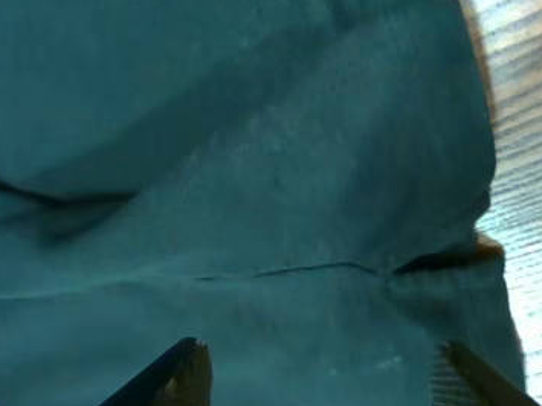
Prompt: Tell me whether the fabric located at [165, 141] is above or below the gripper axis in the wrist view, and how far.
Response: 0.4 cm up

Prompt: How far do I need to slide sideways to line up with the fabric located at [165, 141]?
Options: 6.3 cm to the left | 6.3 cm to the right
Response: 6.3 cm to the left

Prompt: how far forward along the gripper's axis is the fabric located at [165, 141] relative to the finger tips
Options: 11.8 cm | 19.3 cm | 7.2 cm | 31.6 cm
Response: 11.8 cm

